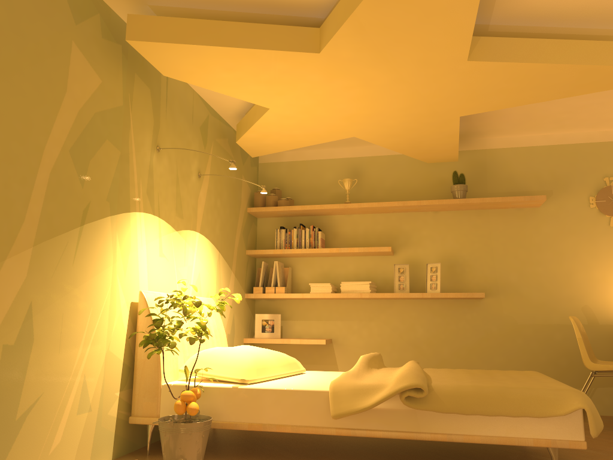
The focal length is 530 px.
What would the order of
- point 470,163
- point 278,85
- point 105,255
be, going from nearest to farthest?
1. point 105,255
2. point 278,85
3. point 470,163

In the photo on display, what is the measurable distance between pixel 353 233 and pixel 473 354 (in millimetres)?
1507

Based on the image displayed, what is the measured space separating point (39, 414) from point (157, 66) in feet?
6.26

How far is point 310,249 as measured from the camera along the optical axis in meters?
4.77

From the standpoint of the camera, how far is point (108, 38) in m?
2.86

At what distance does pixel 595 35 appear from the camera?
123 inches

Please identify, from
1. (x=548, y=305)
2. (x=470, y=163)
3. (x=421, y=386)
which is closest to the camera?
(x=421, y=386)

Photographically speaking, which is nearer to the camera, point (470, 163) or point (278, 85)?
point (278, 85)

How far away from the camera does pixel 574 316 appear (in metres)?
4.10

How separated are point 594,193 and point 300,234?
2.59 meters

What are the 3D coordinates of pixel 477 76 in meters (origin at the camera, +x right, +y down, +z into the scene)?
(1.01, -0.90, 3.13)

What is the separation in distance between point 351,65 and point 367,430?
1.95 meters

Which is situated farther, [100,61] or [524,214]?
[524,214]

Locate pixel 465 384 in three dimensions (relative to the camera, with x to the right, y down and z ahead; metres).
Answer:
(0.79, 0.77, 2.64)

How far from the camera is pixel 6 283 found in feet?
6.98

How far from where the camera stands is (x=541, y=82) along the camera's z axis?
10.5ft

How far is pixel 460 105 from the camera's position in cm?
354

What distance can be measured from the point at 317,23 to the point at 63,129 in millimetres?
1496

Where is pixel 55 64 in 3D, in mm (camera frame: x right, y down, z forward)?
(-1156, -764, 2449)

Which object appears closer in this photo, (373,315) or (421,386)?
(421,386)

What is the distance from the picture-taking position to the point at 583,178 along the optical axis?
4629mm

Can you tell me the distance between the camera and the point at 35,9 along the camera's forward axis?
91.7 inches

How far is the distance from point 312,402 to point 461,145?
3.12 m
